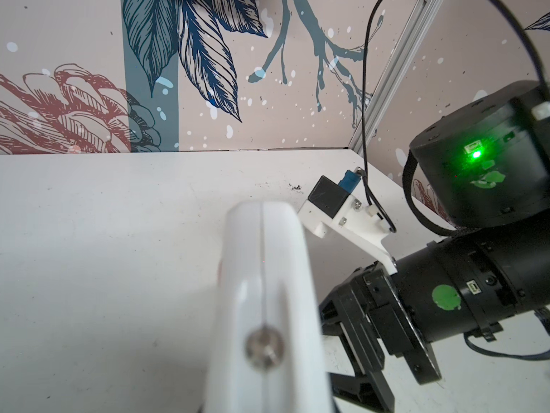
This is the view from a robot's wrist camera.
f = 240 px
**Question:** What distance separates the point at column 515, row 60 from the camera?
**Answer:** 499 mm from the camera.

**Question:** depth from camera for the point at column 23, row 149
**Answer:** Roughly 358 mm.

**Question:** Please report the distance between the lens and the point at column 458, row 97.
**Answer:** It's about 582 mm away.

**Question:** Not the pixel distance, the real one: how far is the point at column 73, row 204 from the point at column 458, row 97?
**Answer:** About 778 mm apart.

